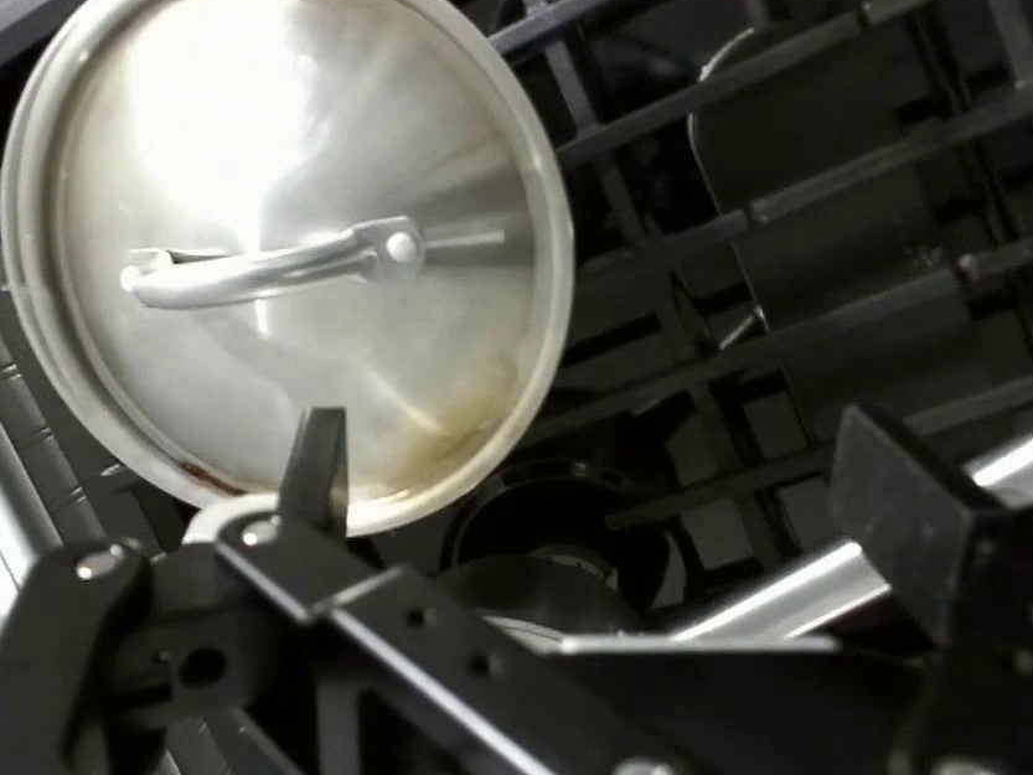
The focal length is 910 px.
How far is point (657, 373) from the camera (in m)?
0.38
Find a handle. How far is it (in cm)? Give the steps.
Position in the image: (176, 280)
Endpoints: (122, 285), (426, 246)
Size in pixels = sqrt((426 - 122)**2 + (285 - 246)**2) = 306 px
Actual size ~ 8.9 cm
Depth = focal length * actual size / size in pixels = 910 * 8.9 / 306 = 26.5 cm
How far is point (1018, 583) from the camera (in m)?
0.10
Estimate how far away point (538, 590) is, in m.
0.39
